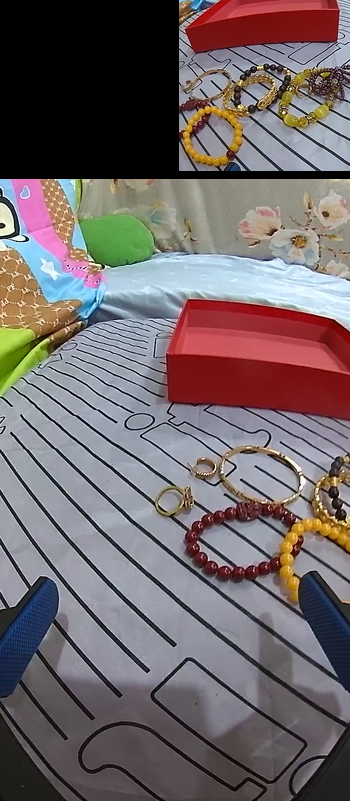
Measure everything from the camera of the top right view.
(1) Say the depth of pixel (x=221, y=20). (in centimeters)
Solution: 25.9 cm
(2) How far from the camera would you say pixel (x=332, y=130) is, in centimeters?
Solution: 14.8 cm
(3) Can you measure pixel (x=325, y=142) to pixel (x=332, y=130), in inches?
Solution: 0.6 in
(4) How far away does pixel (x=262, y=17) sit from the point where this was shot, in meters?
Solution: 0.245 m
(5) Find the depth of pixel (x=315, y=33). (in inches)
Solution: 9.7 in
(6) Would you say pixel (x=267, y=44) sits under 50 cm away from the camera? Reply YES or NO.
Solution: YES
